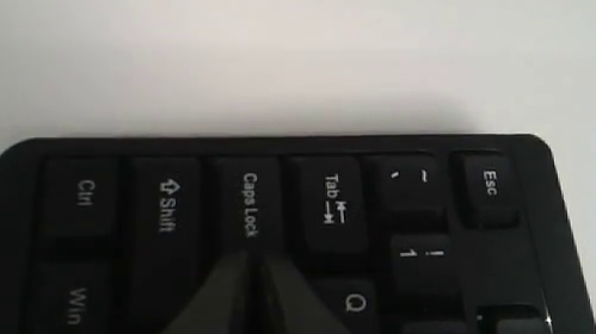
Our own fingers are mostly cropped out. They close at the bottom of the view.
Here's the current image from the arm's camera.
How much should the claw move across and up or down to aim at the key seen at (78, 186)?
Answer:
left 4.0 cm, up 2.0 cm
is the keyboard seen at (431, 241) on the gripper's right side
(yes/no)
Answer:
yes
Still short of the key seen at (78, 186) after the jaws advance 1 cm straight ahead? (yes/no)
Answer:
yes
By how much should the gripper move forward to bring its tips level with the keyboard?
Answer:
1.6 cm
